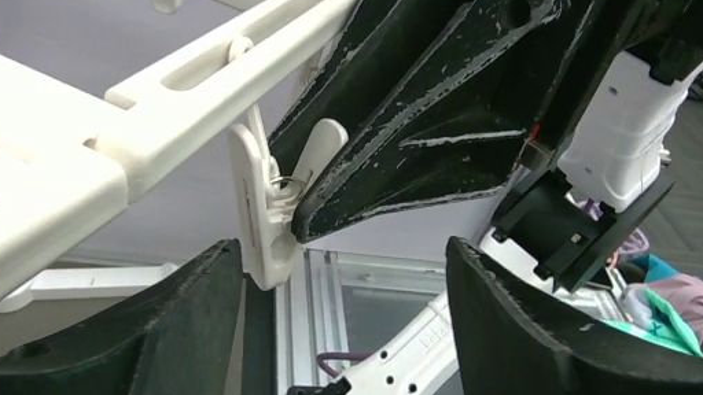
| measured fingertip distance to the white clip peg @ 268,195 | 25 mm |
